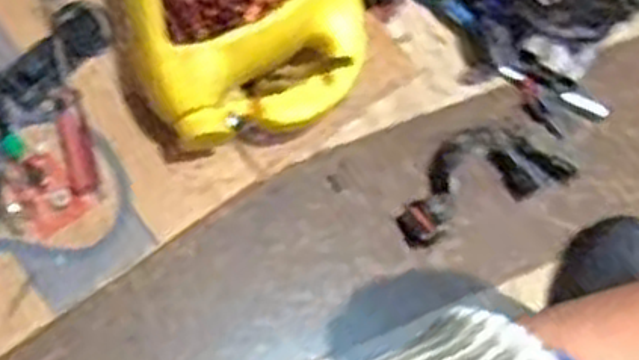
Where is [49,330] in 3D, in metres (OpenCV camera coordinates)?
(-0.201, 0.112, 0.768)

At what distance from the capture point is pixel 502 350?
0.823 ft

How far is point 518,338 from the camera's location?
0.252 meters

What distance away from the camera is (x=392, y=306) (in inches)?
32.93

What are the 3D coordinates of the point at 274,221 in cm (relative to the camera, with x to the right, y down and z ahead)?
(-3.6, 3.3, 82.9)

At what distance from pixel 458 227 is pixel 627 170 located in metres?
0.188

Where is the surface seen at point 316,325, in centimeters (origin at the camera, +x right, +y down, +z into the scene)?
(-0.3, 11.2, 82.1)

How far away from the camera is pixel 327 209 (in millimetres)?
844

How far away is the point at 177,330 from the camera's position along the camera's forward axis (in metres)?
0.792

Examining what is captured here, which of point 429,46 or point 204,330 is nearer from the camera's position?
point 204,330

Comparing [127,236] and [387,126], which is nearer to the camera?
[127,236]

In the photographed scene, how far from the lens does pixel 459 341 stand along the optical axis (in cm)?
25.5

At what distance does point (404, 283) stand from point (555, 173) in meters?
0.154

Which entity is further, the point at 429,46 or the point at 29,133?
the point at 429,46

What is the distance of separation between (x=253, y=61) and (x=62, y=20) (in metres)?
0.169

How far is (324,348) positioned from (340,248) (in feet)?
0.257

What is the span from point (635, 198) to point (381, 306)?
25.8 centimetres

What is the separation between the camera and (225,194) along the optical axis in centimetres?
82.0

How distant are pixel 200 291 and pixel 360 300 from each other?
0.127 m

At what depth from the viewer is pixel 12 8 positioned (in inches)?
33.17

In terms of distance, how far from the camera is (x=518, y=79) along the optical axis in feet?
2.961
